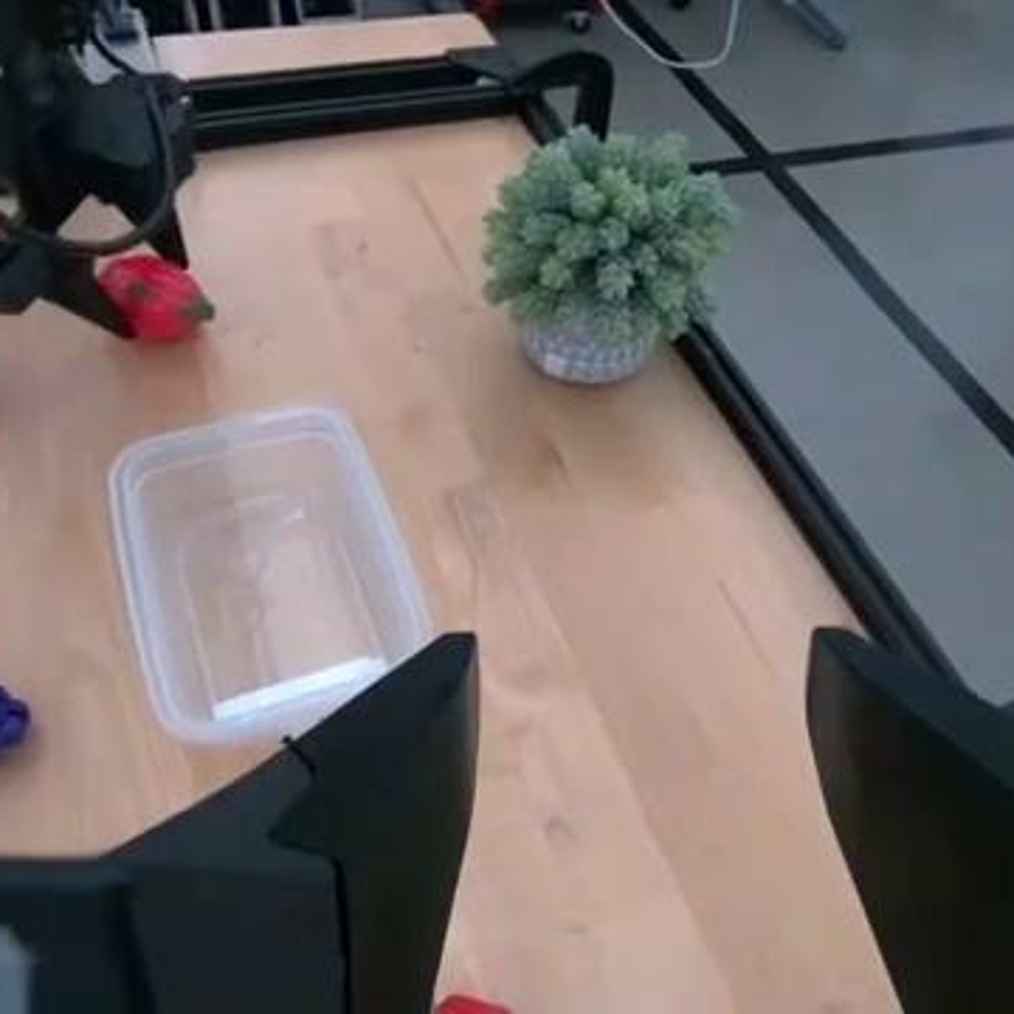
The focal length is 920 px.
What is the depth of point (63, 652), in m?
0.438
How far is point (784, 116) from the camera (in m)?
2.522
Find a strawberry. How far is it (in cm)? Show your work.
Location: (145, 283)
Opposite edges: (128, 315), (184, 273)
Size in the image = √((184 − 128)² + (315 − 273)²) = 70 px
Actual size ≈ 4.2 cm
Depth = focal length × actual size / size in the image = 920 × 4.2 / 70 = 55.2 cm
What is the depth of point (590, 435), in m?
0.561
